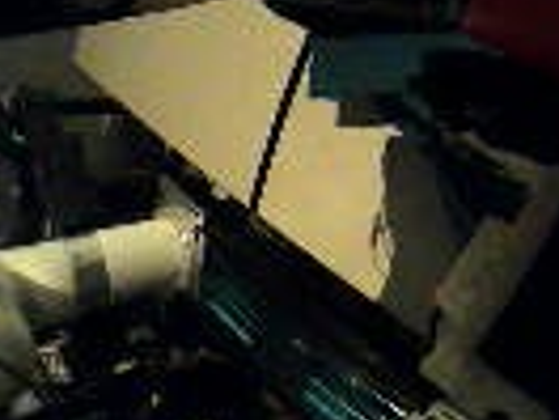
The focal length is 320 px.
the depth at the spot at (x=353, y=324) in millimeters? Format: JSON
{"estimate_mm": 309}
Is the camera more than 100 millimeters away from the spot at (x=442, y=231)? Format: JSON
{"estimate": true}
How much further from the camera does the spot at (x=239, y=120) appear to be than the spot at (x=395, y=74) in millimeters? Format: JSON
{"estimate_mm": 143}
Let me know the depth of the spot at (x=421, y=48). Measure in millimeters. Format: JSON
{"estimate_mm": 149}
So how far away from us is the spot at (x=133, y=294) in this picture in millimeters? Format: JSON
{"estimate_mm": 418}
